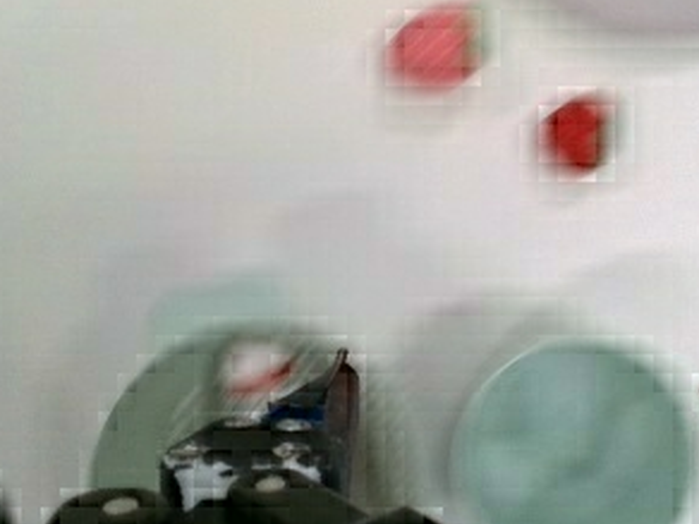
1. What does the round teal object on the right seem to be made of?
Possibly plastic, but it's too blurry to be sure
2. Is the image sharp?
No, it is blurry with visible compression artifacts.
3. How far away does the teal bowl at <570, 441> sit from the point where this was shot? Reply in plain English.
The depth is 0.415 meters.
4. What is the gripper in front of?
A round greenish dish
